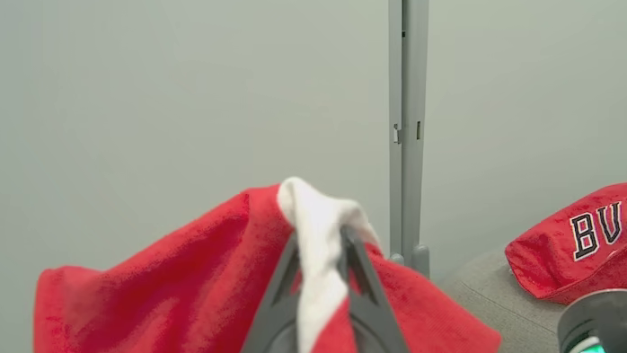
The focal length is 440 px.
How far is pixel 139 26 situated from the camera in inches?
22.53

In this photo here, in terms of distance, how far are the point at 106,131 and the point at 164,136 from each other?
0.075 m

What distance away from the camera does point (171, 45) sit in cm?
59.7

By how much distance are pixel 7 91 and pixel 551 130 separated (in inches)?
41.29

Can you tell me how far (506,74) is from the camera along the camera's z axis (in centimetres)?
91.8

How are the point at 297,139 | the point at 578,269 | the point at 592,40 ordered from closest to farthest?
the point at 578,269
the point at 297,139
the point at 592,40

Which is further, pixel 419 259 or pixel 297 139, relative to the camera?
pixel 419 259

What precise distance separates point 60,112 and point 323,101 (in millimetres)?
379

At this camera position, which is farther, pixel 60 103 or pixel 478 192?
pixel 478 192

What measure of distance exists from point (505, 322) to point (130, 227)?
0.509 m

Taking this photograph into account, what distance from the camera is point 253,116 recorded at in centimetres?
67.5

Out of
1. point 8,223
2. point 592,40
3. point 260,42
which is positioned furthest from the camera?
point 592,40

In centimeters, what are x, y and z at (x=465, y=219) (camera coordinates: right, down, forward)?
(33.4, 9.5, 96.0)

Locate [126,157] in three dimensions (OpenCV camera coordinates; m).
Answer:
(-0.253, -0.025, 0.597)

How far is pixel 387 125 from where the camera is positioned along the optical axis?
0.804 metres

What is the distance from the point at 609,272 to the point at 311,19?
52.1cm

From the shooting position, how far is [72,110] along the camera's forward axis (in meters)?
0.553

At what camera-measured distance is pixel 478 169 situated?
37.11 inches

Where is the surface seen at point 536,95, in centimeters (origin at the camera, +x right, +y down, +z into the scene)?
(48.9, -17.6, 97.8)

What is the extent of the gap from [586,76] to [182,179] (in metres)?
0.954

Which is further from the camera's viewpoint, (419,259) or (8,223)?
(419,259)

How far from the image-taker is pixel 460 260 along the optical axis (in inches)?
38.62

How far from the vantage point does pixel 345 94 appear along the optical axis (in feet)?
2.450
